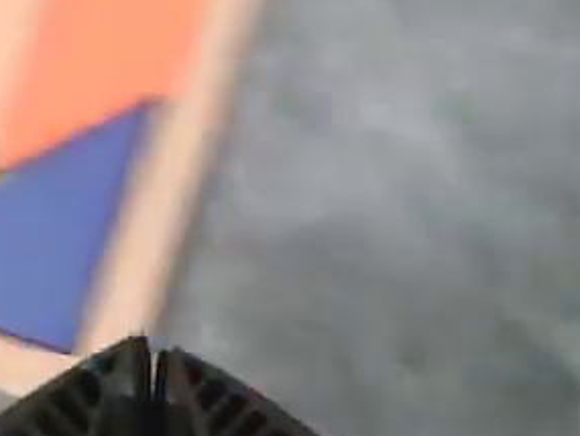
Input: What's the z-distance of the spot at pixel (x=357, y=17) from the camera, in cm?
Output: 18.1 cm
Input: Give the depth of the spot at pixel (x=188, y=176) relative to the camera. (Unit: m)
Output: 0.165 m
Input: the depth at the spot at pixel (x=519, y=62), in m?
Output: 0.186 m
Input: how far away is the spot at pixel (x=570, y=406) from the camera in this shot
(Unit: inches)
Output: 7.2 in
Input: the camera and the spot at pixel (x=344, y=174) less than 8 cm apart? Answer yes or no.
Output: no
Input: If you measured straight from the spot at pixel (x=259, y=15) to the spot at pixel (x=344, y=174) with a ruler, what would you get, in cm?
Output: 3.5 cm
